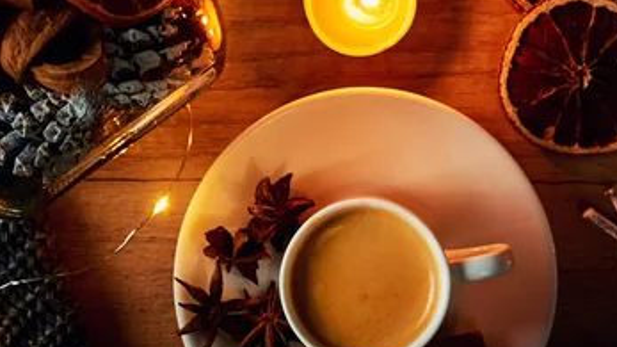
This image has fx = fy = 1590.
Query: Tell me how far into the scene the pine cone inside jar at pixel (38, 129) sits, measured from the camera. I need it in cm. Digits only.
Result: 55.5
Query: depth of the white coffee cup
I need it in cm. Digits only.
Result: 58.1
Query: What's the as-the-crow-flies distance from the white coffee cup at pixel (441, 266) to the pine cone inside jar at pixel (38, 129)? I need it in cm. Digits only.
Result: 15.4
